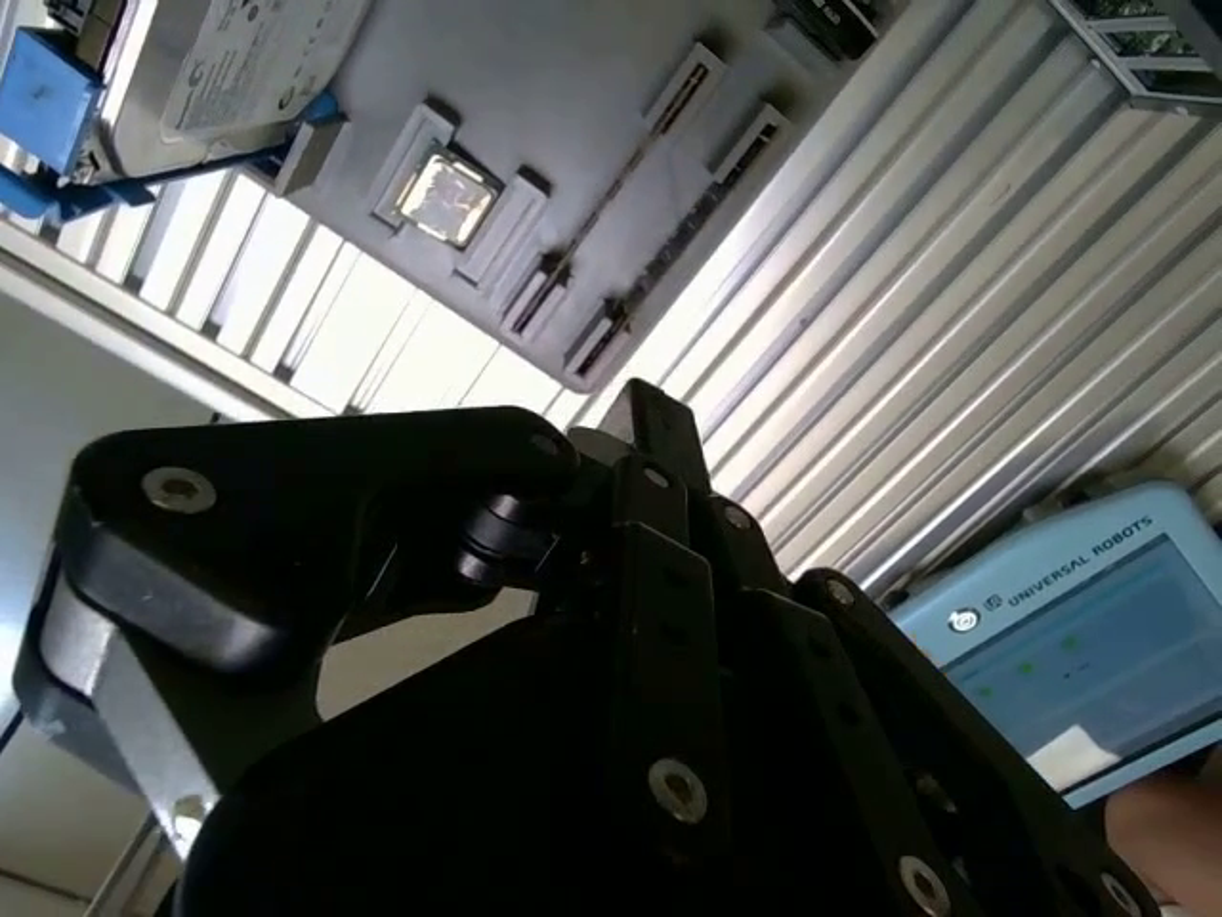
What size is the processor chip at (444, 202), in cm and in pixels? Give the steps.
True size ≈ 3.5 cm
Edge pixels: (425, 232), (469, 165)
Size in the image = √((469 - 425)² + (232 - 165)²) = 80 px
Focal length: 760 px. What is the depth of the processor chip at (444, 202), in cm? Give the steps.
Distance from the camera = focal length · true size / size in the image = 760 · 3.5 / 80 = 33.2 cm
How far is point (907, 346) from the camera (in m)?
0.375
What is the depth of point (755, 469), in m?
0.412
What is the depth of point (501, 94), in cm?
31.5
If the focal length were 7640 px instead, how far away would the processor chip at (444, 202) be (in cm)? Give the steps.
Distance from the camera = focal length · true size / size in the image = 7640 · 3.5 / 80 = 334.2 cm
